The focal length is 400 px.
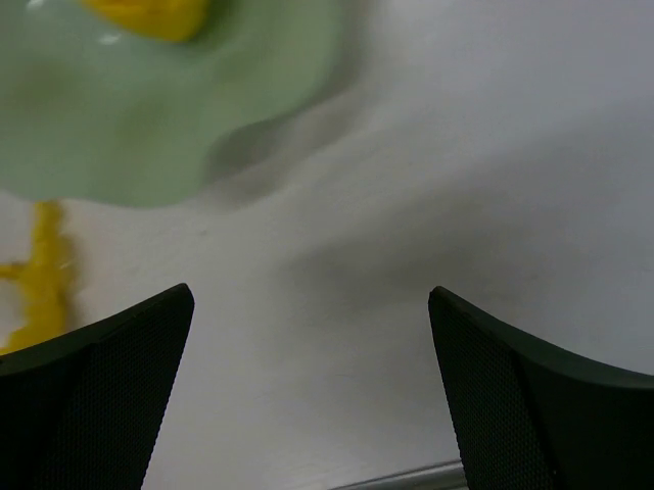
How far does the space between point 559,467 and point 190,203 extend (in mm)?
205

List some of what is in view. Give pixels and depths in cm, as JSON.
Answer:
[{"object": "bowl", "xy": [164, 112], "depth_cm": 18.2}]

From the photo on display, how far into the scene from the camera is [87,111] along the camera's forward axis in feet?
0.608

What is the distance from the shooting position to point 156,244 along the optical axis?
0.239 metres

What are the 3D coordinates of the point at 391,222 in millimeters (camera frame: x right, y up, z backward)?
(33, 15, -208)

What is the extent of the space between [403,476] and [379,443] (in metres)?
0.033

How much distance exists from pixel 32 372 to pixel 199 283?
0.174m

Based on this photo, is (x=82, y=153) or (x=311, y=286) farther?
(x=311, y=286)

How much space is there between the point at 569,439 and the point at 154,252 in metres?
0.231

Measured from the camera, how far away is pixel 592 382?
0.064 meters

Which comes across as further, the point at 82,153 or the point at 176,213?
the point at 176,213

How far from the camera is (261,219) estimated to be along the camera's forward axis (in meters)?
0.221

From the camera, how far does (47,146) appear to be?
178 millimetres

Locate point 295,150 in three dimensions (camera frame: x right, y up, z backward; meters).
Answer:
(-0.016, 0.051, -0.203)

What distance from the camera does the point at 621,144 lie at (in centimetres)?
17.5

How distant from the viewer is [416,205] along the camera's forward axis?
0.203m

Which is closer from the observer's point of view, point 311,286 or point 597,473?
point 597,473

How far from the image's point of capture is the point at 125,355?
0.102m
